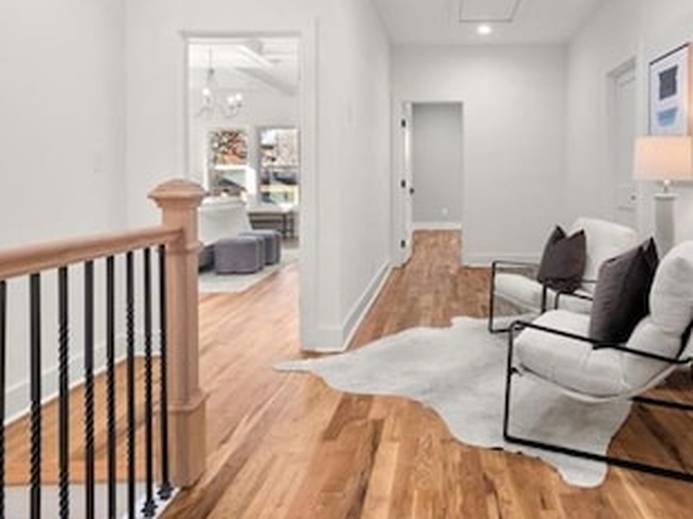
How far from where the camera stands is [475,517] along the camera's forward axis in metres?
2.07

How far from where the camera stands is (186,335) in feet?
7.96

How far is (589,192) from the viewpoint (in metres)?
6.14

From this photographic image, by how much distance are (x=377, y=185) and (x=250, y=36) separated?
2.50 metres

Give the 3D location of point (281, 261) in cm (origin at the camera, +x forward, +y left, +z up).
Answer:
(874, 81, -2)

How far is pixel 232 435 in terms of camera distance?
9.48ft

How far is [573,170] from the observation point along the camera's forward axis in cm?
678

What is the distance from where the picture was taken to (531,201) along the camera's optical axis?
7507 millimetres

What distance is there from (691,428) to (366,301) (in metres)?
3.14

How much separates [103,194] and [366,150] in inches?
87.9

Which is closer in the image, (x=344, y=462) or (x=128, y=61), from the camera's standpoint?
(x=344, y=462)

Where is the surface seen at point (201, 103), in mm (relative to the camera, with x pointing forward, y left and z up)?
(11030, 2350, 2637)

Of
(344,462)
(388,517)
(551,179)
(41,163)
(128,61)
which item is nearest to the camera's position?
(388,517)

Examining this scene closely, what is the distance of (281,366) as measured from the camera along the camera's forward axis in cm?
385

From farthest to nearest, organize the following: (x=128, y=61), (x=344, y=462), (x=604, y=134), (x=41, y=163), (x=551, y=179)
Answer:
1. (x=551, y=179)
2. (x=604, y=134)
3. (x=128, y=61)
4. (x=41, y=163)
5. (x=344, y=462)

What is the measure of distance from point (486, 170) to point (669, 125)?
3814 millimetres

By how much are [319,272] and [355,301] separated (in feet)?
2.46

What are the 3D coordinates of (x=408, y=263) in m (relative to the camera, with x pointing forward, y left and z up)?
(8.20, -0.85, -0.05)

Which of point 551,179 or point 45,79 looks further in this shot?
point 551,179

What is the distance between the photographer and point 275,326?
4955 mm

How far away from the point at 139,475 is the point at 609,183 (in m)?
4.58

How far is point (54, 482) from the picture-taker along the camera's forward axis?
273 centimetres

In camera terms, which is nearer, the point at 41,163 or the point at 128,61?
the point at 41,163
